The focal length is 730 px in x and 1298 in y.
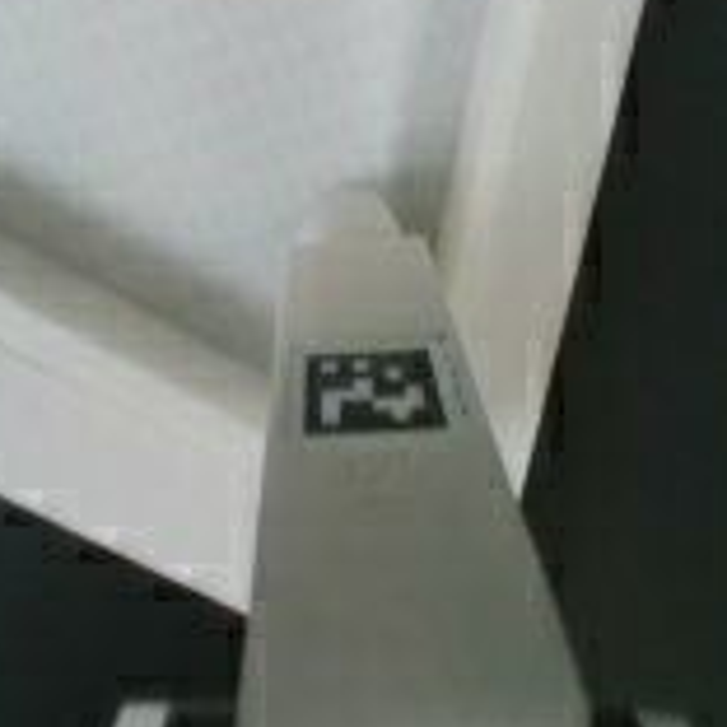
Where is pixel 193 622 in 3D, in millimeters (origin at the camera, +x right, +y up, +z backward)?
(-49, -42, -211)

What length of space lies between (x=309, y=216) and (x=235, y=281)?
0.073 feet

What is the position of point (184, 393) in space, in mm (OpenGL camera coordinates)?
(-43, -4, -174)

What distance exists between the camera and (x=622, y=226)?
0.20 meters

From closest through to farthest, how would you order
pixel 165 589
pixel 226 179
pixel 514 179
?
pixel 514 179 → pixel 226 179 → pixel 165 589

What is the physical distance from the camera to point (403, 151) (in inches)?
7.46

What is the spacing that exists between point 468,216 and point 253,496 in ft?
0.21

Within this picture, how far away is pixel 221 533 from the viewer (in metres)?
0.18

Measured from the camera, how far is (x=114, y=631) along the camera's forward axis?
211mm

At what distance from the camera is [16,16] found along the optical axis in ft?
0.58

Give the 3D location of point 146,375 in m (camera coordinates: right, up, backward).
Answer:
(-0.051, -0.002, -0.173)

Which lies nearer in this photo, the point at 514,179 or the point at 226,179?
the point at 514,179

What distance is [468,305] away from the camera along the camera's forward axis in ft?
0.56

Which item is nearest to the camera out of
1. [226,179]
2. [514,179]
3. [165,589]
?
[514,179]

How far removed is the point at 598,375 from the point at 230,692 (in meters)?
0.12

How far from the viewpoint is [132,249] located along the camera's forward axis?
0.19m

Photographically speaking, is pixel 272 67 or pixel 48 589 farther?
pixel 48 589

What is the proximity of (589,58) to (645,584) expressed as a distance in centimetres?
9.8

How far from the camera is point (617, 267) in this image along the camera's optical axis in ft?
0.66

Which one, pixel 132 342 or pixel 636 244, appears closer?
pixel 132 342

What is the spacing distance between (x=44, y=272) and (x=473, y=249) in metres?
0.11

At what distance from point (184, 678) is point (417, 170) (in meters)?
0.11

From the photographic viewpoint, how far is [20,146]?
0.602ft
